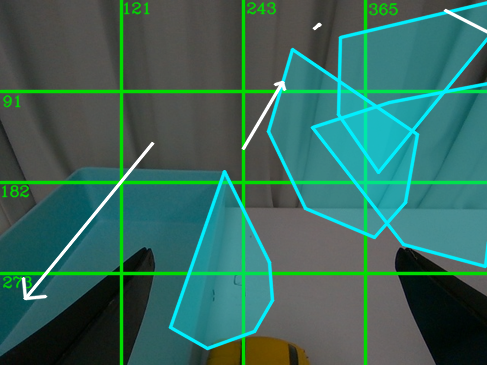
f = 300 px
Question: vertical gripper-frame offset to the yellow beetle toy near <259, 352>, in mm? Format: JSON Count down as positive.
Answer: {"down_mm": 227}

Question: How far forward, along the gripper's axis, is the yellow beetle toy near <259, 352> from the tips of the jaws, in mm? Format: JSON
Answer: {"value_mm": 103}

